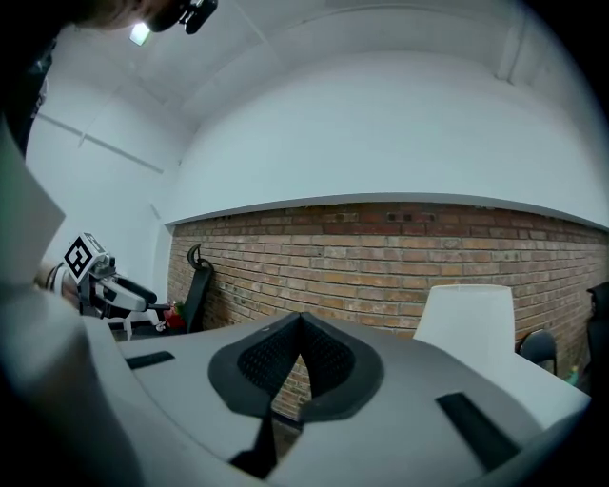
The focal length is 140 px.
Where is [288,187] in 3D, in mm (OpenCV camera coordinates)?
(-60, -266, 701)

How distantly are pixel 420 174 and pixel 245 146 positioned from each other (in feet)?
3.671

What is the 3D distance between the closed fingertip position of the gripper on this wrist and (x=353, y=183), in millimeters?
596

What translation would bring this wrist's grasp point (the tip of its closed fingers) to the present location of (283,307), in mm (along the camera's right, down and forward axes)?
(-90, 314, 644)

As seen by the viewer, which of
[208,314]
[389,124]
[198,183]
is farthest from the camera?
[198,183]

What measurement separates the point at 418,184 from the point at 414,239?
0.241m

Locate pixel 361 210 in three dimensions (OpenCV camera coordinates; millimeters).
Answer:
(297, -149, 675)

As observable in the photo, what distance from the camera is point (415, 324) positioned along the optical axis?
0.483 meters

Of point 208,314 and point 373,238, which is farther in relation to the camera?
point 208,314

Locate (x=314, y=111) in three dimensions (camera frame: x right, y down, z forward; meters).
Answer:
(0.089, -0.833, 0.750)

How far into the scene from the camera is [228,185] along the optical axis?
3.053ft

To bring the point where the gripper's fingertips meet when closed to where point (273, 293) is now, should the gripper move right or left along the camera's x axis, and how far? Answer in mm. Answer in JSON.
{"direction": "left", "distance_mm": 147}

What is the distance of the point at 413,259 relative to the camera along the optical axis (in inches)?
21.31

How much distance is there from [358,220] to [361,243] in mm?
118

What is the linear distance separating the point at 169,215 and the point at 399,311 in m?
2.323

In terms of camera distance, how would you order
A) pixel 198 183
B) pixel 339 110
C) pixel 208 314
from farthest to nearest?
pixel 198 183 → pixel 208 314 → pixel 339 110

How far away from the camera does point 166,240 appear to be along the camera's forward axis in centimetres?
155.6

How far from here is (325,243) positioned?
720 mm

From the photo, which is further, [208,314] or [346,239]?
[208,314]

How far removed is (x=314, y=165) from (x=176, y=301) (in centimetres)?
196.3

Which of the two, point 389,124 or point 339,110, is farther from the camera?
point 339,110

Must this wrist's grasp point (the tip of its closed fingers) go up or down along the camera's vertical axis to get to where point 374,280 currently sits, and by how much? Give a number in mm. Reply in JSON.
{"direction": "down", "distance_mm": 123}

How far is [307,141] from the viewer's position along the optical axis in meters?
0.714

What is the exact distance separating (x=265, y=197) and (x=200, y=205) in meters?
0.730

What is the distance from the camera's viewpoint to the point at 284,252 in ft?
2.649

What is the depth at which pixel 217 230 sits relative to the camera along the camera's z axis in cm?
112.3

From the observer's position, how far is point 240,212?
0.928m
